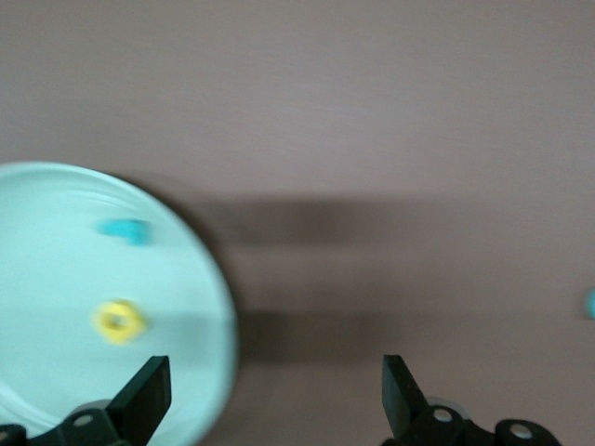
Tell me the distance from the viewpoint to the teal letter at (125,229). 214 mm.
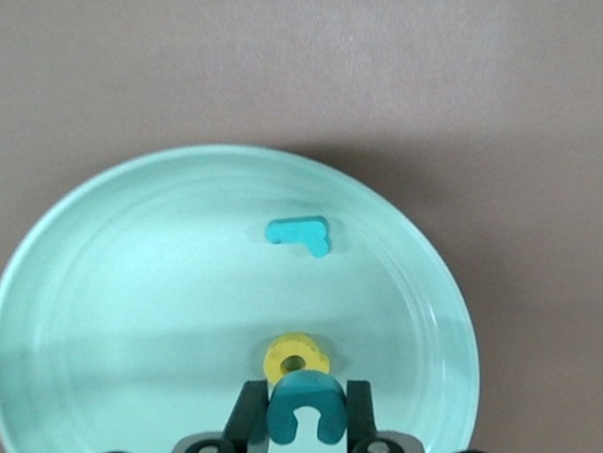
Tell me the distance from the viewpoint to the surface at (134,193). 204 mm.
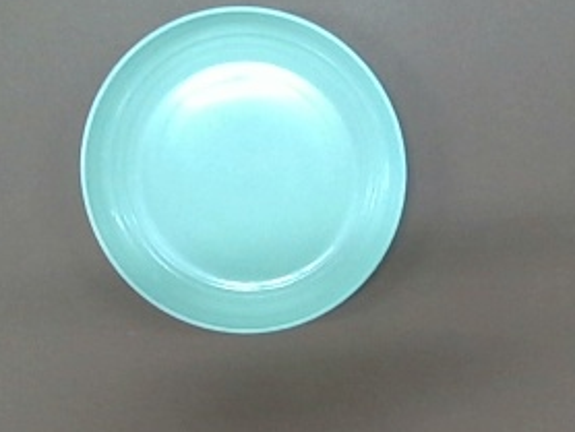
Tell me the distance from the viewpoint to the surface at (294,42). 489 mm.
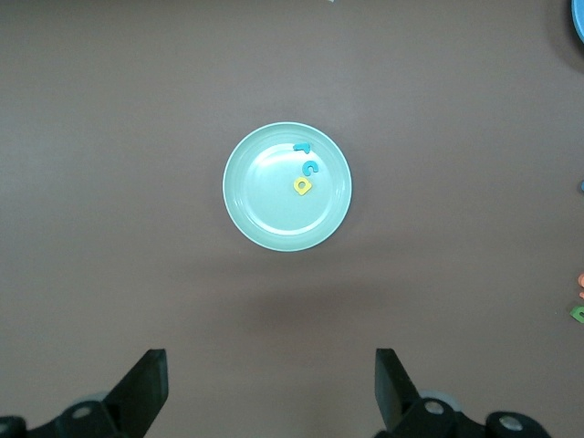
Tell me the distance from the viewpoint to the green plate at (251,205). 564 mm.
